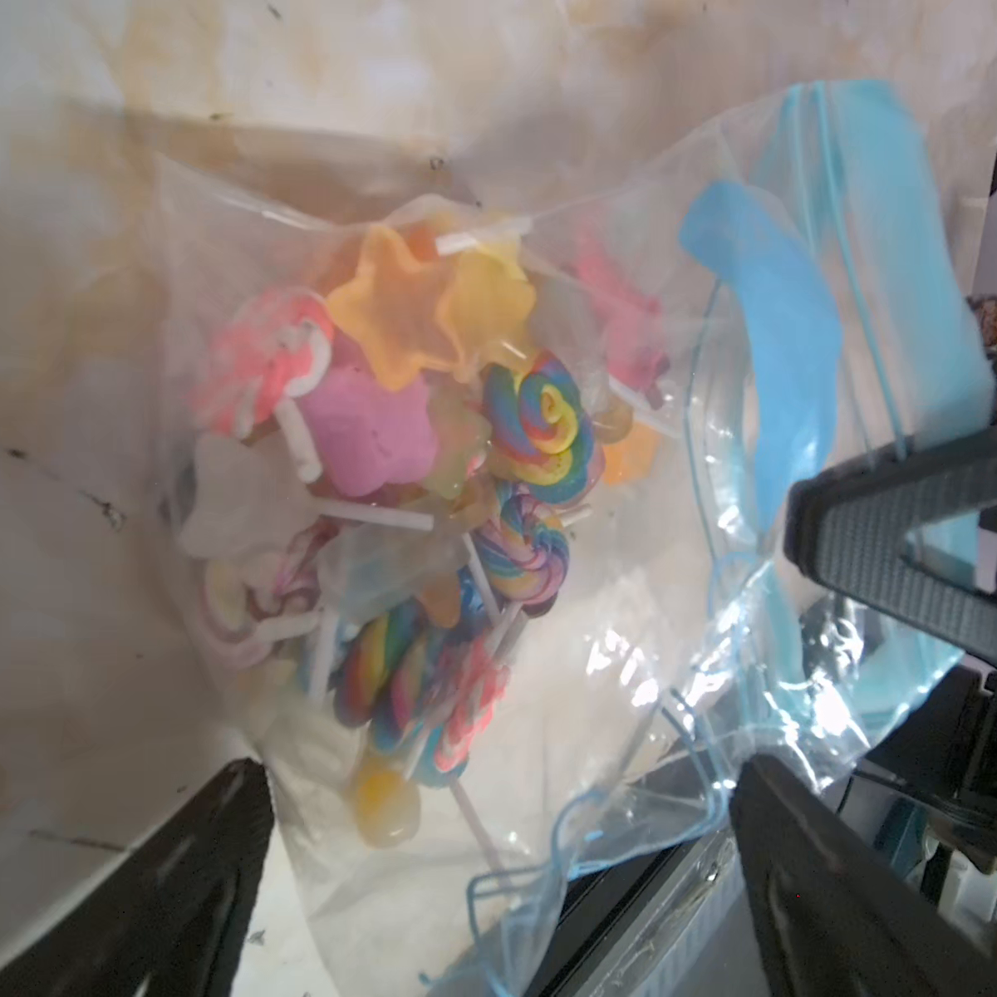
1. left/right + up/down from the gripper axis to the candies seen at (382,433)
0.7 inches left and 2.1 inches up.
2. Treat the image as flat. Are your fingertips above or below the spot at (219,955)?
Above.
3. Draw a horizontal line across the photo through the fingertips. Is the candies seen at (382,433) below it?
No.
